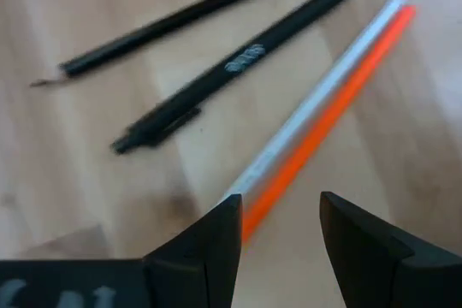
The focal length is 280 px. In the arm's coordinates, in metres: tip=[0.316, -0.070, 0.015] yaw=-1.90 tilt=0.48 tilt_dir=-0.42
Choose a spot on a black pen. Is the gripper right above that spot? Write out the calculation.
Black pen: pixel (227, 68)
Going straight down, the gripper lands at: (273, 203)
Error right in the picture ≈ -0.021 m
Error up in the picture ≈ 0.062 m
Picture right, in the arm's axes = (cos(yaw), sin(yaw)) = (cos(-1.90), sin(-1.90)) = (-0.323, -0.946)
Picture up, in the arm's axes = (-sin(yaw), cos(yaw)) = (0.946, -0.323)
Move = error right × picture right + error up × picture up = -0.021 × (-0.323, -0.946) + 0.062 × (0.946, -0.323) = (0.065, 0.000) m
New position = tip + move = (0.316, -0.070) + (0.065, 0.000) = (0.381, -0.070) m
Length of the move = √(0.065² + 0.000²) = 0.065 m
Lined up (within 0.02 m)? 0.065 ≥ 0.02, so no
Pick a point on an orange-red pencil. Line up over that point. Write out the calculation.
Orange-red pencil: pixel (341, 89)
Going straight down, the gripper lands at: (273, 203)
Error right in the picture ≈ 0.036 m
Error up in the picture ≈ 0.057 m
Picture right, in the arm's axes = (cos(yaw), sin(yaw)) = (cos(-1.90), sin(-1.90)) = (-0.323, -0.946)
Picture up, in the arm's axes = (-sin(yaw), cos(yaw)) = (0.946, -0.323)
Move = error right × picture right + error up × picture up = 0.036 × (-0.323, -0.946) + 0.057 × (0.946, -0.323) = (0.042, -0.052) m
New position = tip + move = (0.316, -0.070) + (0.042, -0.052) = (0.358, -0.122) m
Length of the move = √(0.042² + (-0.052)²) = 0.067 m
Lined up to begin with (within 0.02 m)? 0.067 ≥ 0.02, so no
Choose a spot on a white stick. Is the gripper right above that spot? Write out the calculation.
White stick: pixel (307, 106)
Going straight down, the gripper lands at: (273, 203)
Error right in the picture ≈ 0.018 m
Error up in the picture ≈ 0.047 m
Picture right, in the arm's axes = (cos(yaw), sin(yaw)) = (cos(-1.90), sin(-1.90)) = (-0.323, -0.946)
Picture up, in the arm's axes = (-sin(yaw), cos(yaw)) = (0.946, -0.323)
Move = error right × picture right + error up × picture up = 0.018 × (-0.323, -0.946) + 0.047 × (0.946, -0.323) = (0.039, -0.032) m
New position = tip + move = (0.316, -0.070) + (0.039, -0.032) = (0.355, -0.102) m
Length of the move = √(0.039² + (-0.032)²) = 0.050 m
Lined up (within 0.02 m)? 0.050 ≥ 0.02, so no
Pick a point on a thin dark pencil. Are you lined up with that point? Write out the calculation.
Thin dark pencil: pixel (141, 38)
Going straight down, the gripper lands at: (273, 203)
Error right in the picture ≈ -0.063 m
Error up in the picture ≈ 0.079 m
Picture right, in the arm's axes = (cos(yaw), sin(yaw)) = (cos(-1.90), sin(-1.90)) = (-0.323, -0.946)
Picture up, in the arm's axes = (-sin(yaw), cos(yaw)) = (0.946, -0.323)
Move = error right × picture right + error up × picture up = -0.063 × (-0.323, -0.946) + 0.079 × (0.946, -0.323) = (0.095, 0.034) m
New position = tip + move = (0.316, -0.070) + (0.095, 0.034) = (0.411, -0.036) m
Length of the move = √(0.095² + 0.034²) = 0.101 m
Lined up (within 0.02 m)? 0.101 ≥ 0.02, so no
